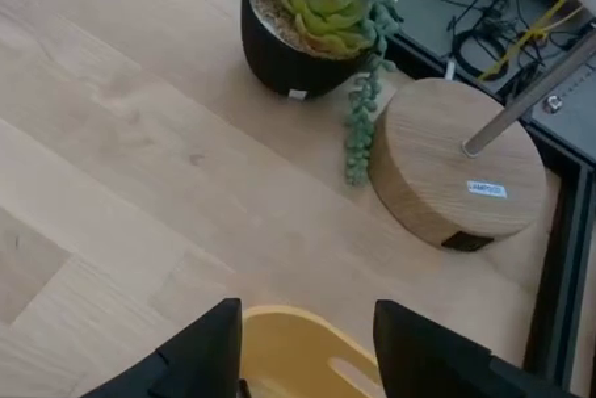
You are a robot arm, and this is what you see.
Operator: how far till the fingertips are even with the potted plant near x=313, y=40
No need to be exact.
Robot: about 19 cm
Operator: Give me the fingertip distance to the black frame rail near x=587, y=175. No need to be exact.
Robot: about 38 cm
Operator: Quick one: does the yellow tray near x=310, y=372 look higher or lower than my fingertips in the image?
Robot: lower
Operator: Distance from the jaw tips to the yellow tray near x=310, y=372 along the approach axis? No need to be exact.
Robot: about 8 cm
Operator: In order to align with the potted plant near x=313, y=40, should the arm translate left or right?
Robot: right
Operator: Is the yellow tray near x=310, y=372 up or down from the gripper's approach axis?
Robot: down
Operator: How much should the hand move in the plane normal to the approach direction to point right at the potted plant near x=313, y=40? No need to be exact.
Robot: right by 2 cm, then up by 8 cm
